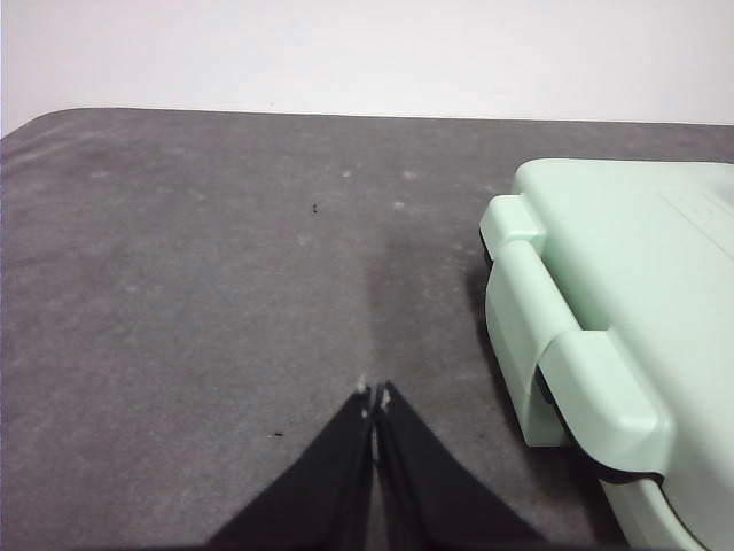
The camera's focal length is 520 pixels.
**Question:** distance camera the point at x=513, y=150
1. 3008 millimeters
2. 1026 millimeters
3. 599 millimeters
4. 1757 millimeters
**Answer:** 3.

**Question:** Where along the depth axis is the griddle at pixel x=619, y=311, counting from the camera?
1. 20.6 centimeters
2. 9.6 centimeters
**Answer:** 1.

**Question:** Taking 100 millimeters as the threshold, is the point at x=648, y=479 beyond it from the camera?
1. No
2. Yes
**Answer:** 2.

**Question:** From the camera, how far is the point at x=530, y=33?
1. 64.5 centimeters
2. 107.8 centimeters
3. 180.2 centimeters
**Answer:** 1.

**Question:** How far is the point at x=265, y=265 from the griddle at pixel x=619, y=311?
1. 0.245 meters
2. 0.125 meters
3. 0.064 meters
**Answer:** 1.

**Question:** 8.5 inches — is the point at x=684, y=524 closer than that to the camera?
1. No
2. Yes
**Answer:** 2.

